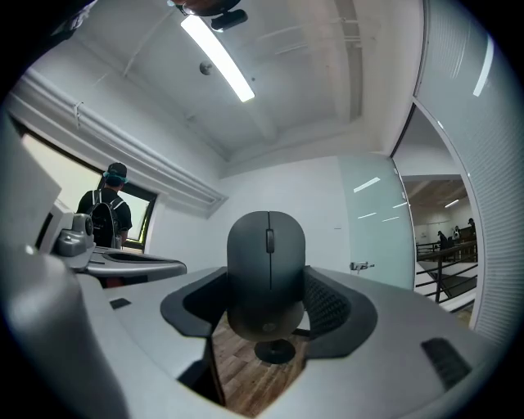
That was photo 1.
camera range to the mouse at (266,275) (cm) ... 9
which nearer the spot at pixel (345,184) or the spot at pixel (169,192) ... spot at pixel (345,184)
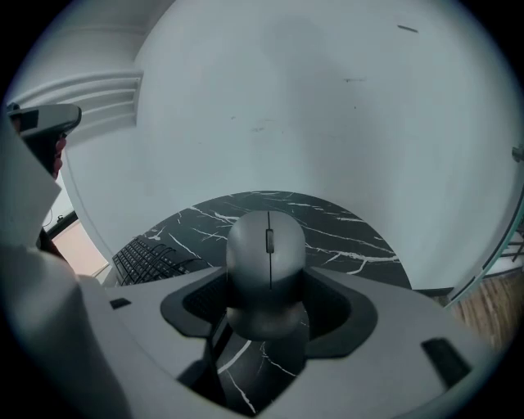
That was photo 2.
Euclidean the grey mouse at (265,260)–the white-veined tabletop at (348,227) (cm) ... 30
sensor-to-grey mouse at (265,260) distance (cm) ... 9
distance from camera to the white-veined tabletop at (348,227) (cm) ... 29
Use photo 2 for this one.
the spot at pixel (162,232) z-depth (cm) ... 37
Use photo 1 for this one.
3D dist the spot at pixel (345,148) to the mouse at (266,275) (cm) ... 213
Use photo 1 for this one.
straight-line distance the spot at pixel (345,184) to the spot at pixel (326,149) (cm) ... 76
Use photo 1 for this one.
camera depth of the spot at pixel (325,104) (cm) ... 168
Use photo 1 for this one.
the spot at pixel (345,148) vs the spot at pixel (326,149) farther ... spot at pixel (326,149)
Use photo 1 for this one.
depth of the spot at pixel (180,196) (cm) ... 185
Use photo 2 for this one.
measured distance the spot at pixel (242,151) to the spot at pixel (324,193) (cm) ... 41
